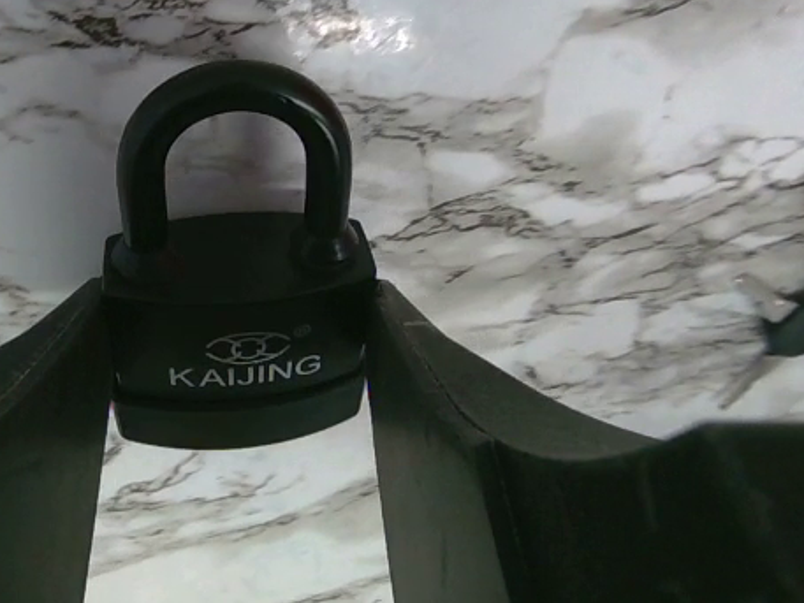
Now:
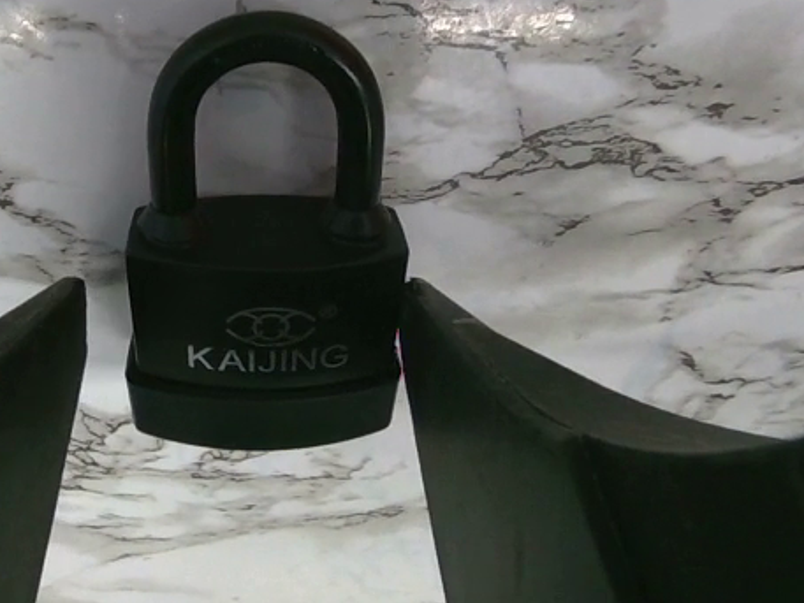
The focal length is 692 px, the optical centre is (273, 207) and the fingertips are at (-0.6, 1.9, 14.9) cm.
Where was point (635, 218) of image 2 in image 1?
[506, 267]
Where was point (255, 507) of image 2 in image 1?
[164, 531]
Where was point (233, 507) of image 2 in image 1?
[142, 533]
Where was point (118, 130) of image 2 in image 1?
[86, 205]
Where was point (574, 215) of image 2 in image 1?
[461, 266]
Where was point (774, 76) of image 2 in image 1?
[609, 162]
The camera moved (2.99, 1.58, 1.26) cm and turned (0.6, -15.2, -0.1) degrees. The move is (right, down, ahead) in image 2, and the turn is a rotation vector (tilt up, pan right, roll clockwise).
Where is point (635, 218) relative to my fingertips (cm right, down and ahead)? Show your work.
Match in image 1: (506, 267)
Lens distortion: small
Without the rotation = (506, 267) rotated by (-0.6, 15.2, 0.1) degrees = (737, 284)
Shift in x = 737 - 635 = 102 px
Pixels from centre = 737 - 273 = 464 px
Depth = (focal length · move right - pixels from centre · move ahead) / shift = (692 · 2.99 - 464 · 1.26) / 102 = (2069.08 - 584.64) / 102 = 1484.44 / 102 = 14.6 cm
Right of the camera = (x - centre x) · depth / focal length = (635 - 273) · 14.6 / 692 = 7.6 cm
Down from the camera = (y - centre y) · depth / focal length = (218 - 207) · 14.6 / 692 = 0.2 cm
Offset = (right, down, depth) - fingertips = (7.6, 0.2, 14.6) - (-0.6, 1.9, 14.9) = (8.2, -1.7, -0.3) cm
Between the fingers? no
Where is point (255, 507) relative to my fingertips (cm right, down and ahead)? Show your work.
Match in image 1: (164, 531)
Lens distortion: small
Without the rotation = (164, 531) rotated by (-0.6, 15.2, 0.1) degrees = (348, 538)
Shift in x = 348 - 255 = 93 px
Pixels from centre = 348 - 273 = 75 px
Depth = (focal length · move right - pixels from centre · move ahead) / shift = (692 · 2.99 - 75 · 1.26) / 93 = (2069.08 - 94.5) / 93 = 1974.58 / 93 = 21.2 cm
Right of the camera = (x - centre x) · depth / focal length = (255 - 273) · 21.2 / 692 = -0.6 cm
Down from the camera = (y - centre y) · depth / focal length = (507 - 207) · 21.2 / 692 = 9.2 cm
Offset = (right, down, depth) - fingertips = (-0.6, 9.2, 21.2) - (-0.6, 1.9, 14.9) = (0.0, 7.3, 6.3) cm
Between the fingers? no
